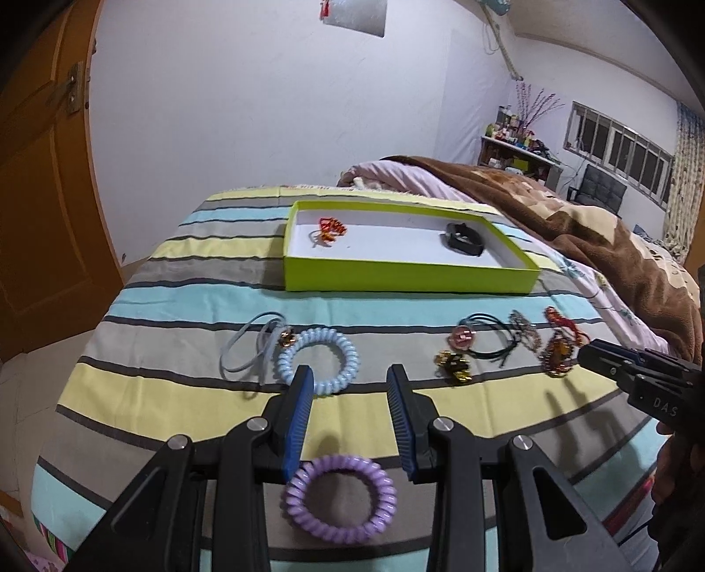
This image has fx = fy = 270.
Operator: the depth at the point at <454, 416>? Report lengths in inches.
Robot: 6.1 inches
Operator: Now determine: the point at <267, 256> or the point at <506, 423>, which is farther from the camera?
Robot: the point at <267, 256>
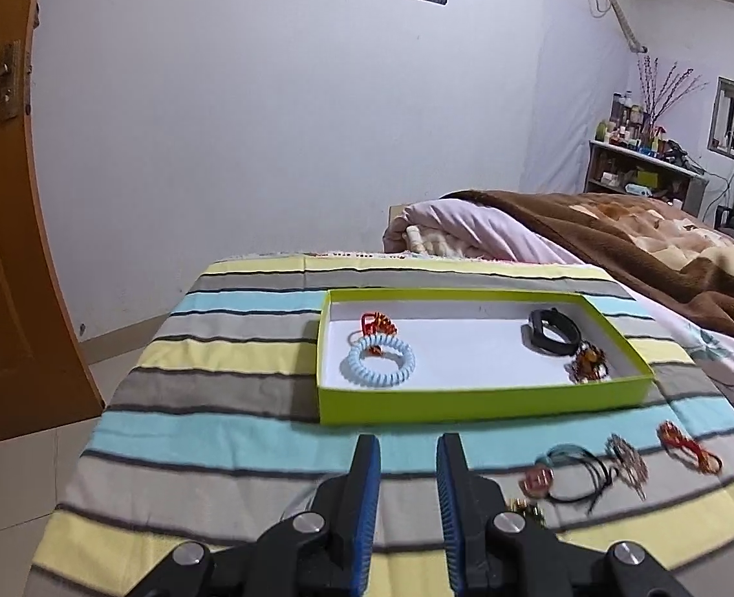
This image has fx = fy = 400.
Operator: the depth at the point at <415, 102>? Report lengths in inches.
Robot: 56.2 inches
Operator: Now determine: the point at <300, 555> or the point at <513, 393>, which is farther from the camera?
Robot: the point at <513, 393>
